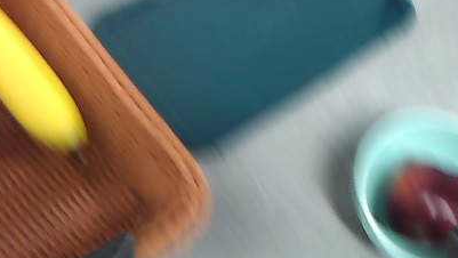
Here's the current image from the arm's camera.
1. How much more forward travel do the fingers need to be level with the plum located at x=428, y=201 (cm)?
21.3
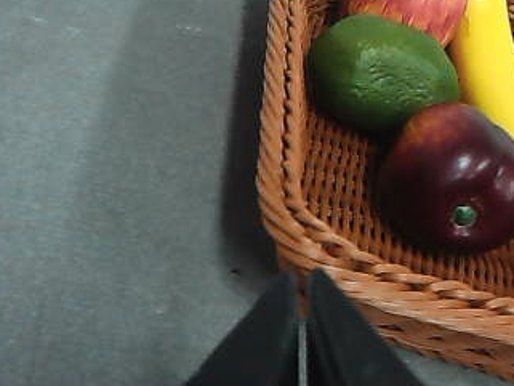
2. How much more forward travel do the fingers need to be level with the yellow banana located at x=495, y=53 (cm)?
29.3
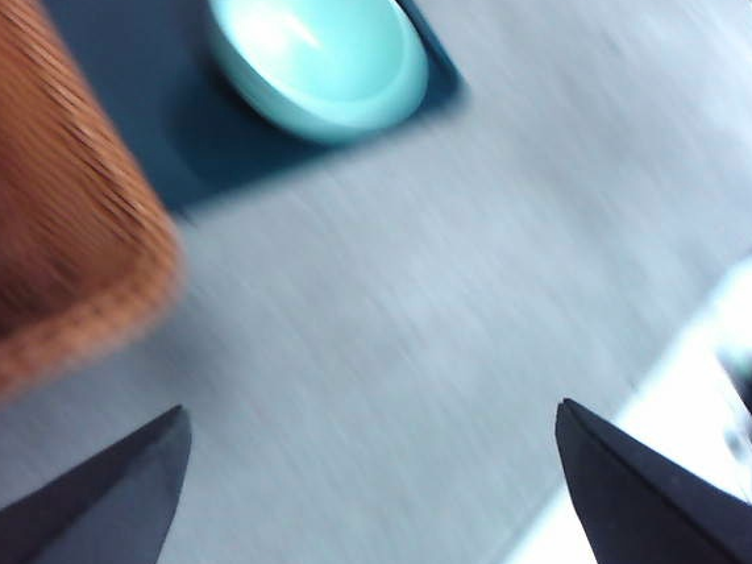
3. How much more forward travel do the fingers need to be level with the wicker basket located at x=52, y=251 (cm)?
15.0
